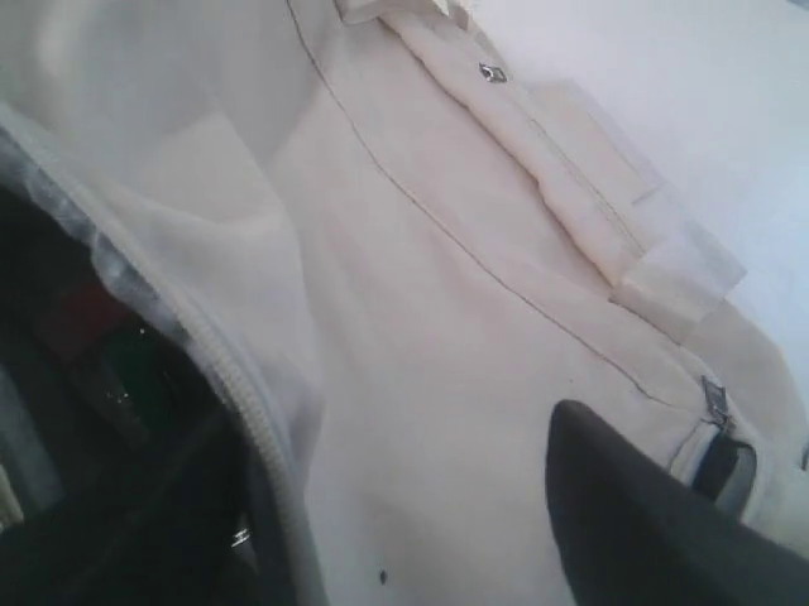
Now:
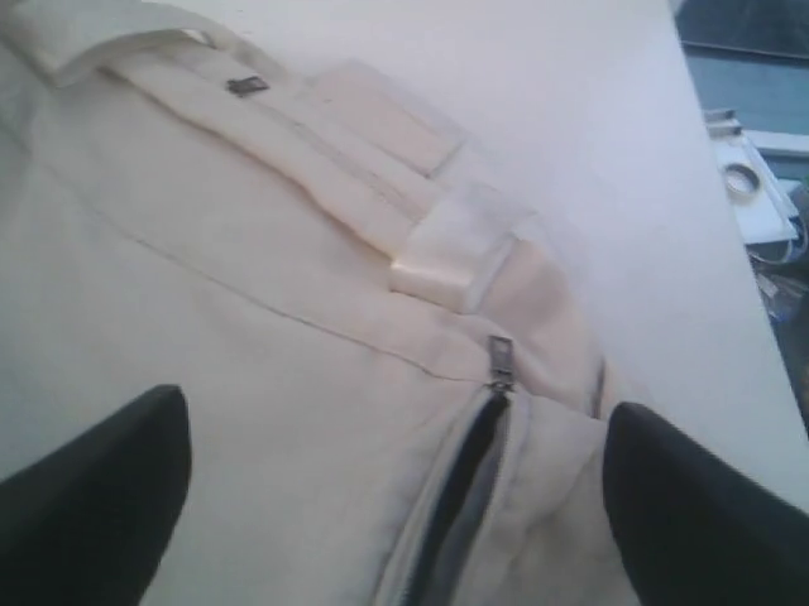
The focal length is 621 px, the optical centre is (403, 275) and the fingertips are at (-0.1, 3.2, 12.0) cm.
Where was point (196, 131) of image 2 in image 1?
[448, 99]
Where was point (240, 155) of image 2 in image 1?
[483, 133]
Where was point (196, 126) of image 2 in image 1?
[449, 95]
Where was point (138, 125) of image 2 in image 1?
[401, 77]
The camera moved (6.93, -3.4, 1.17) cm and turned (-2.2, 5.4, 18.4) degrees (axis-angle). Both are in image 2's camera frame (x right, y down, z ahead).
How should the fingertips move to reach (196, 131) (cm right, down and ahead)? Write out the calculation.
In image 1: (448, 99)
Lens distortion: small
With the camera's turn undone = (448, 99) rotated by (2.2, -5.4, -18.4) degrees = (328, 77)
Parallax in x = 328 - 196 = 132 px
Pixels from centre = 328 - 403 = -75 px
Depth = (focal length * move right - pixels from centre * move ahead) / parallax = (621 * 6.93 - (-75) * 1.17) / 132 = (4303.53 - (-87.75)) / 132 = 4391.28 / 132 = 33.3 cm
Right of the camera = (x - centre x) * depth / focal length = (196 - 403) * 33.3 / 621 = -11.1 cm
Down from the camera = (y - centre y) * depth / focal length = (131 - 275) * 33.3 / 621 = -7.7 cm
Offset = (right, down, depth) - fingertips = (-11.1, -7.7, 33.3) - (-0.1, 3.2, 12.0) = (-11.0, -10.9, 21.3) cm
Between the fingers? no
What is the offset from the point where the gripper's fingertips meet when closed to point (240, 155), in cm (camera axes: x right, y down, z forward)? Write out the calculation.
In image 1: (483, 133)
Lens distortion: small
With the camera's turn undone = (483, 133) rotated by (2.2, -5.4, -18.4) degrees = (373, 100)
Parallax in x = 373 - 240 = 133 px
Pixels from centre = 373 - 403 = -30 px
Depth = (focal length * move right - pixels from centre * move ahead) / parallax = (621 * 6.93 - (-30) * 1.17) / 133 = (4303.53 - (-35.1)) / 133 = 4338.63 / 133 = 32.6 cm
Right of the camera = (x - centre x) * depth / focal length = (240 - 403) * 32.6 / 621 = -8.6 cm
Down from the camera = (y - centre y) * depth / focal length = (155 - 275) * 32.6 / 621 = -6.3 cm
Offset = (right, down, depth) - fingertips = (-8.6, -6.3, 32.6) - (-0.1, 3.2, 12.0) = (-8.5, -9.5, 20.6) cm
Between the fingers? no
